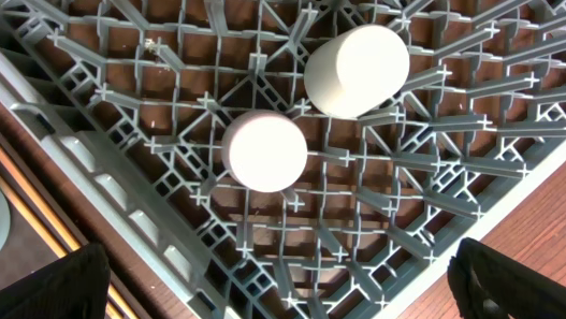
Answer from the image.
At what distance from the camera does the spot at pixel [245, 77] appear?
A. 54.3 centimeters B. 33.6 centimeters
B. 33.6 centimeters
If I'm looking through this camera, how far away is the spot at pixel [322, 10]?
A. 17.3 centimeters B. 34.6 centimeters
B. 34.6 centimeters
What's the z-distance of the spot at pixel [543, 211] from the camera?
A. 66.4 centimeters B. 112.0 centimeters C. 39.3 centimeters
C. 39.3 centimeters
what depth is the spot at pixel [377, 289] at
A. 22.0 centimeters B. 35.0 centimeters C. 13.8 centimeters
B. 35.0 centimeters
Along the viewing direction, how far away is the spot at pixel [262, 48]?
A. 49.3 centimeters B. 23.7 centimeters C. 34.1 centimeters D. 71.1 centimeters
C. 34.1 centimeters
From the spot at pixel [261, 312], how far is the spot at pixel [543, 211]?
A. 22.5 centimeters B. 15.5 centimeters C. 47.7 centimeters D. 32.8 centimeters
D. 32.8 centimeters
